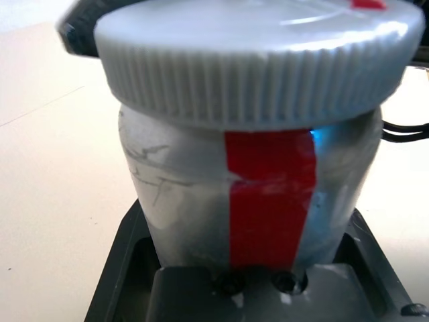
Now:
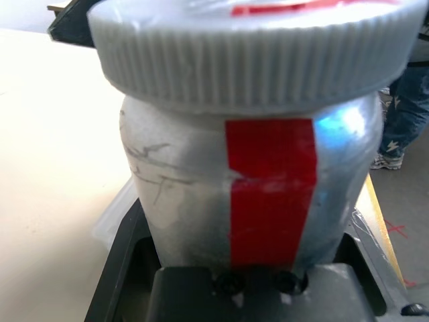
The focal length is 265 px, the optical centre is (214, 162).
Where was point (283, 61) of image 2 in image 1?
moved
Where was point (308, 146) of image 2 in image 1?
moved
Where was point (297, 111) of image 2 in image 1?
moved
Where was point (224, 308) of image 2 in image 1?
on the gripper
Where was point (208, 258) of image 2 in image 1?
on the gripper
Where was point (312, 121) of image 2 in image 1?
moved
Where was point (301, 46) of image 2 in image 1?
moved
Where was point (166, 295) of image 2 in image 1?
on the gripper
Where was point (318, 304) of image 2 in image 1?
on the gripper
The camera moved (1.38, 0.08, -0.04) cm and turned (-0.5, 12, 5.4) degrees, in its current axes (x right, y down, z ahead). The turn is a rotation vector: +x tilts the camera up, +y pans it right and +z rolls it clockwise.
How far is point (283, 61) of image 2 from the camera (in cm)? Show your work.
In image 1: it moved, so can't triangulate
Estimated depth ~ 4.5 cm
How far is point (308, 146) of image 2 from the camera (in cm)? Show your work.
In image 1: it moved, so can't triangulate
Estimated depth ~ 5.1 cm
